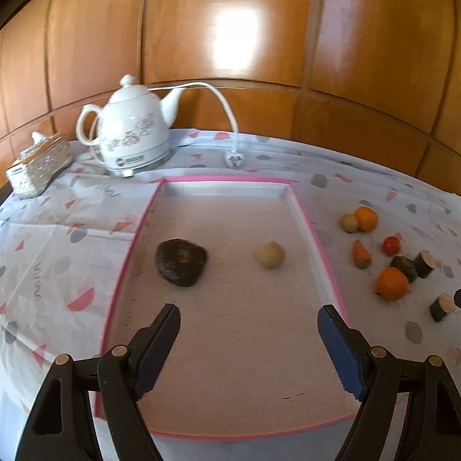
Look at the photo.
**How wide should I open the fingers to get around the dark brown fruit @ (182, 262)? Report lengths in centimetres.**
4.7 centimetres

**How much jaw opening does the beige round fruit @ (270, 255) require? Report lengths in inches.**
1.1 inches

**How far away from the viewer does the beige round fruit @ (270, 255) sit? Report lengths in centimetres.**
20.8 centimetres

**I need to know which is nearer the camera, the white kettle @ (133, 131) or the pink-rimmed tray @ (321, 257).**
The pink-rimmed tray

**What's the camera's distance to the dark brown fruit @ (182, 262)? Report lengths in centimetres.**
18.5 centimetres

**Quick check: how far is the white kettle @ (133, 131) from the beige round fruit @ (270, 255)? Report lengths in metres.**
0.315 metres

